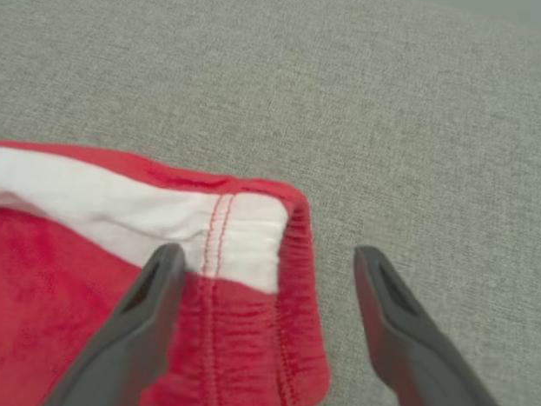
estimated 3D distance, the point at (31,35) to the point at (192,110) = 9.5 cm.
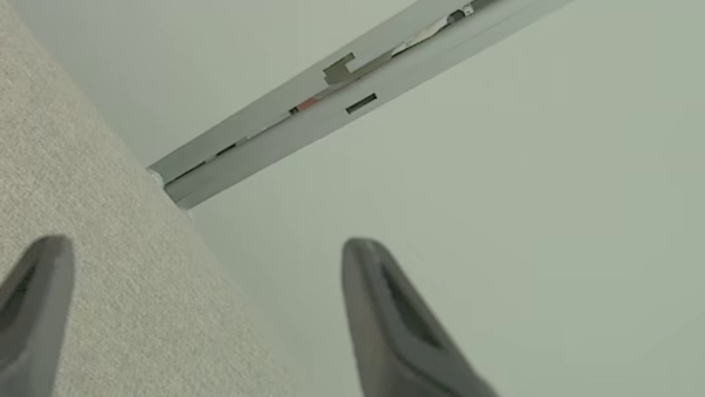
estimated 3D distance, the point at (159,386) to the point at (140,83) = 46.5 cm.
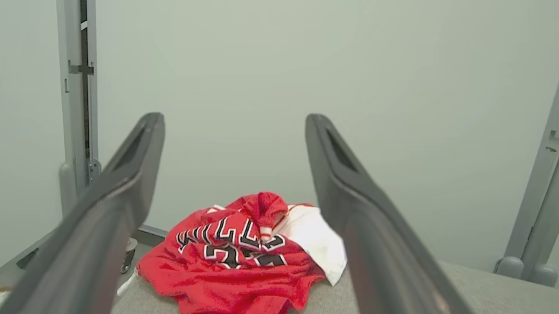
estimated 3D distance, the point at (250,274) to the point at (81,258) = 35.1 cm.
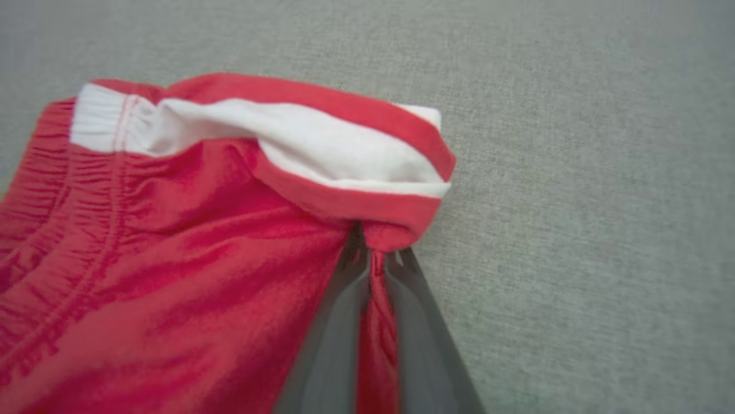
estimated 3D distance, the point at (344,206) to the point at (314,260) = 2.9 cm.
